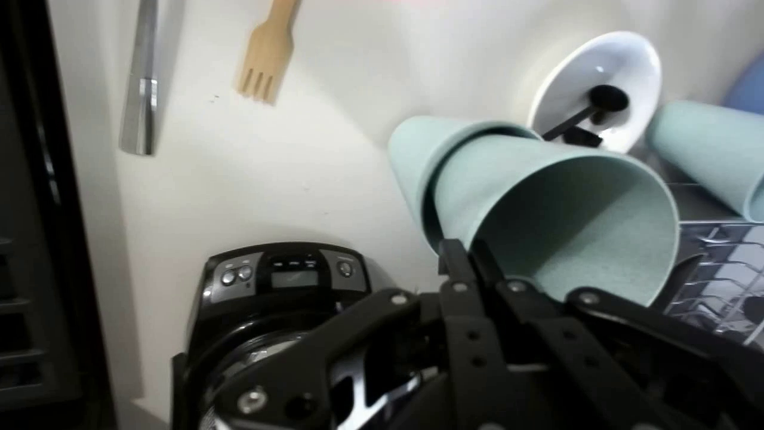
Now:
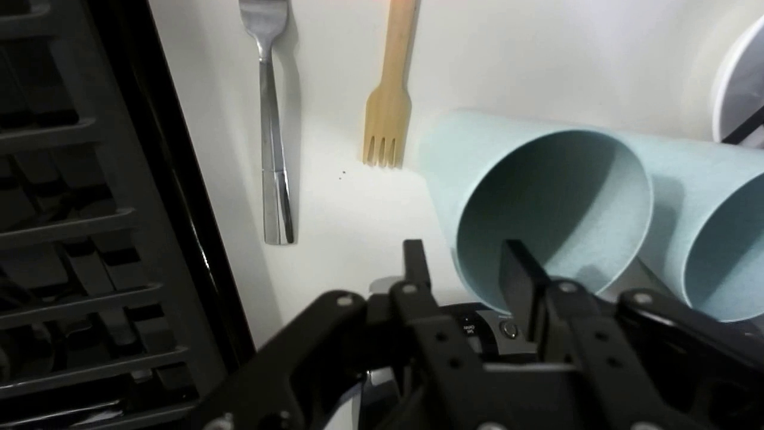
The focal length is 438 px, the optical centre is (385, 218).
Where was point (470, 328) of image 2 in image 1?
[311, 263]
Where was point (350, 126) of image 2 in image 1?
[230, 53]
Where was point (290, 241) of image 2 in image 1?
[147, 153]
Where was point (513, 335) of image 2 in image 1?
[348, 274]
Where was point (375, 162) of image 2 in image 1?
[249, 94]
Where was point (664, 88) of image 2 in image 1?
[502, 92]
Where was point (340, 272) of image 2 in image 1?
[198, 195]
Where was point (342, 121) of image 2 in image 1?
[223, 46]
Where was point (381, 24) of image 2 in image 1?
out of view
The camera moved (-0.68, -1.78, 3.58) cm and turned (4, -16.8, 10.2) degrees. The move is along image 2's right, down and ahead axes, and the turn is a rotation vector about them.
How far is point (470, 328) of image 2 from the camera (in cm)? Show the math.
Same point in image 1: (311, 263)
Lens distortion: small
Without the rotation = (311, 263) rotated by (-4, 16.8, -10.2) degrees = (452, 295)
Parallax in y = 295 - 328 = -33 px
Pixels from centre = 295 - 218 = 77 px
Depth = (focal length × move down - pixels from centre × move ahead) / parallax = (438 × (-1.78) - 77 × 3.58) / (-33) = (-779.64 - 275.66) / (-33) = -1055.3 / (-33) = 32.0 cm
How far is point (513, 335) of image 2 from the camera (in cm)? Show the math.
Same point in image 1: (348, 274)
Lens distortion: small
Without the rotation = (348, 274) rotated by (-4, 16.8, -10.2) degrees = (491, 301)
Parallax in y = 301 - 335 = -34 px
Pixels from centre = 301 - 218 = 83 px
Depth = (focal length × move down - pixels from centre × move ahead) / parallax = (438 × (-1.78) - 83 × 3.58) / (-34) = (-779.64 - 297.14) / (-34) = -1076.78 / (-34) = 31.7 cm
